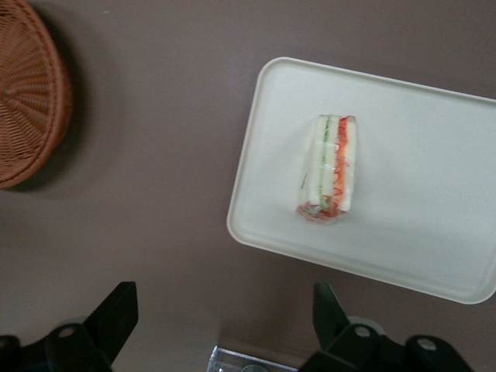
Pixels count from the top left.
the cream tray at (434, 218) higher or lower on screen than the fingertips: higher
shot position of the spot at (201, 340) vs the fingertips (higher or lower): lower
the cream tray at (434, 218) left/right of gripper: right
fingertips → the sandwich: 22.1cm
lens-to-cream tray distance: 40.4cm
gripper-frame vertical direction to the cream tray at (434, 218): down
